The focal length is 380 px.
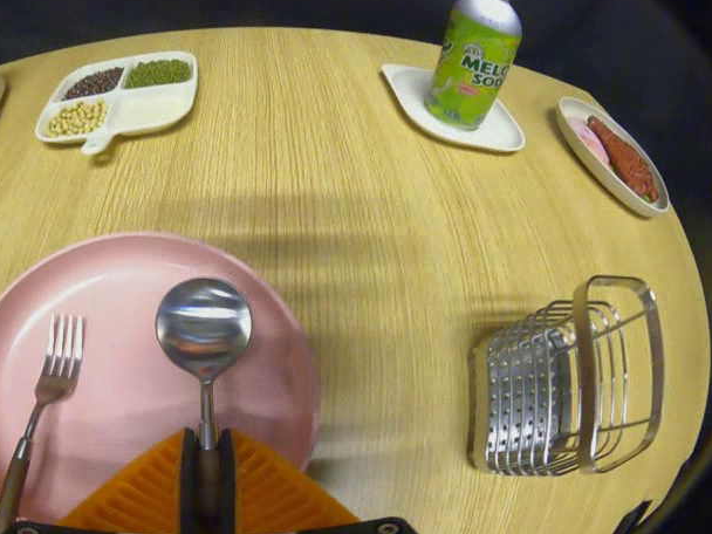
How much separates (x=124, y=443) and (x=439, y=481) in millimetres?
184

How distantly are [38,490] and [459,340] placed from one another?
274 millimetres

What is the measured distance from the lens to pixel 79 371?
0.552 feet

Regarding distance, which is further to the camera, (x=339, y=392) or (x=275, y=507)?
(x=339, y=392)

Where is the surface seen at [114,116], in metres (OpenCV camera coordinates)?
(-0.197, -0.159, 0.264)

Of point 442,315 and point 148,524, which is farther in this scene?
point 442,315

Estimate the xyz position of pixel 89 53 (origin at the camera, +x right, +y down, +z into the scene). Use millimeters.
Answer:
(-318, -349, 350)

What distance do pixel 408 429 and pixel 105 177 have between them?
0.297m

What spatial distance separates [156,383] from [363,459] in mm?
127

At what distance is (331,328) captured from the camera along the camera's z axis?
22.3cm

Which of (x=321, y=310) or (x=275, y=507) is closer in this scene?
(x=275, y=507)

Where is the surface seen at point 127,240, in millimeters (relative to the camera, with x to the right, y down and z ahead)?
(-131, -19, 193)

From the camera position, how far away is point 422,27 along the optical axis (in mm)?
511

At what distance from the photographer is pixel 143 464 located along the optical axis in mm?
92

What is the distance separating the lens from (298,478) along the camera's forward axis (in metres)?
0.100

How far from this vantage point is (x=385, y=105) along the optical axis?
349 mm

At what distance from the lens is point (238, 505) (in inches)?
3.18

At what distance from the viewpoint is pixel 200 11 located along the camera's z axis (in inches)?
17.66

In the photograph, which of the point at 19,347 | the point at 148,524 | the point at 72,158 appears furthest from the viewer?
the point at 72,158

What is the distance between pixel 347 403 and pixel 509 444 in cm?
9.9

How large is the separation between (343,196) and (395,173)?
0.053m

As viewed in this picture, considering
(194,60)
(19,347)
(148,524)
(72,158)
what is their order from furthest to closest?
(194,60), (72,158), (19,347), (148,524)

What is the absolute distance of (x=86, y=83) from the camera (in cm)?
28.7
